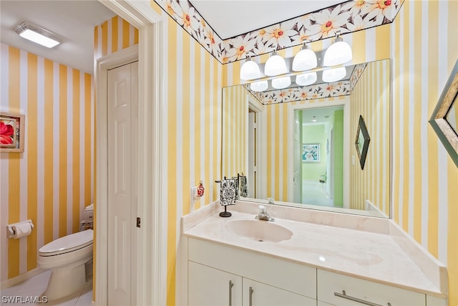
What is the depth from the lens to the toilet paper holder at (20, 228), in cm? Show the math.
Edges: (7, 233), (34, 226)
Actual size across the view ~ 27.6 cm
Apparent size = sqrt((34 - 7)**2 + (233 - 226)**2) = 28 px
Focal length ~ 180 px
Depth = focal length * actual size / apparent size = 180 * 27.6 / 28 = 177.4 cm
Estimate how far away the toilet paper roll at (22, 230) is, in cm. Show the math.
Edges: (11, 227), (33, 227)
Actual size across the view ~ 22.0 cm
Apparent size = 33 - 11 = 22 px
Depth = focal length * actual size / apparent size = 180 * 22.0 / 22 = 180.0 cm
